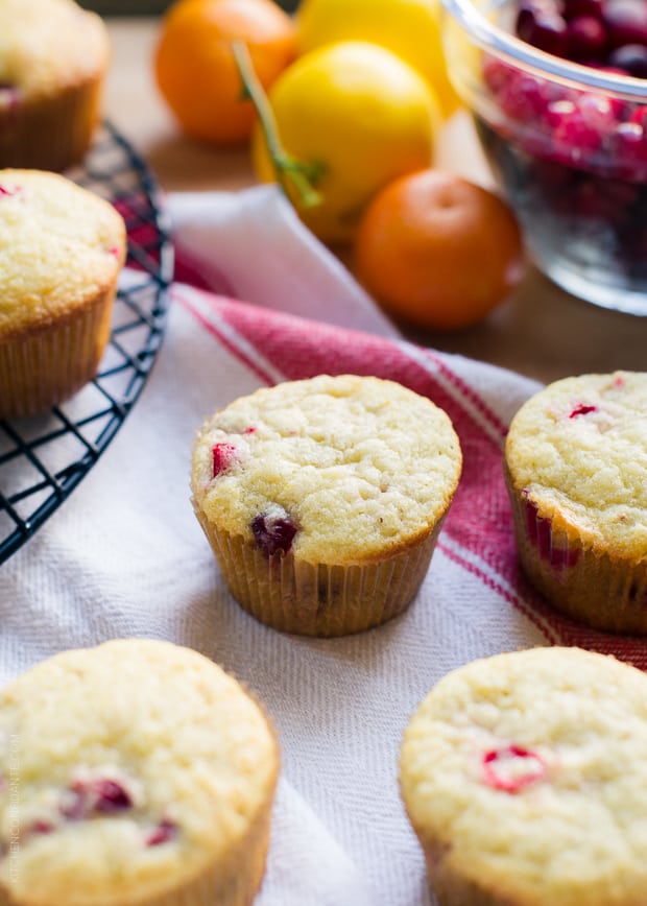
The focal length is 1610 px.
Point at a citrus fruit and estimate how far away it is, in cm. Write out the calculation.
Location: (349, 129)
Endpoints: (307, 223), (384, 48)
Size in pixels = sqrt((384 - 307)^2 + (223 - 48)^2) = 191 px
Physical size: about 6.4 cm
Distance from the camera = focal length * physical size / size in pixels = 1610 * 6.4 / 191 = 53.9 cm
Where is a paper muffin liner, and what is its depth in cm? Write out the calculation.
Location: (319, 585)
Endpoints: (225, 578), (415, 591)
Size in pixels = sqrt((415 - 225)^2 + (591 - 578)^2) = 190 px
Physical size: about 5.0 cm
Distance from the camera = focal length * physical size / size in pixels = 1610 * 5.0 / 190 = 42.4 cm
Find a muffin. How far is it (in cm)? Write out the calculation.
Location: (325, 500)
Endpoints: (231, 590), (429, 400)
Size in pixels = sqrt((429 - 231)^2 + (590 - 400)^2) = 274 px
Physical size: about 7.2 cm
Distance from the camera = focal length * physical size / size in pixels = 1610 * 7.2 / 274 = 42.3 cm
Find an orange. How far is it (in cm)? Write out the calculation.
Location: (437, 251)
Endpoints: (358, 232), (523, 269)
Size in pixels = sqrt((523 - 358)^2 + (269 - 232)^2) = 169 px
Physical size: about 5.4 cm
Distance from the camera = focal length * physical size / size in pixels = 1610 * 5.4 / 169 = 51.4 cm
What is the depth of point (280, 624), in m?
0.43
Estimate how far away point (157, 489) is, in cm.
46.9
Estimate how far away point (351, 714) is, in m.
0.42
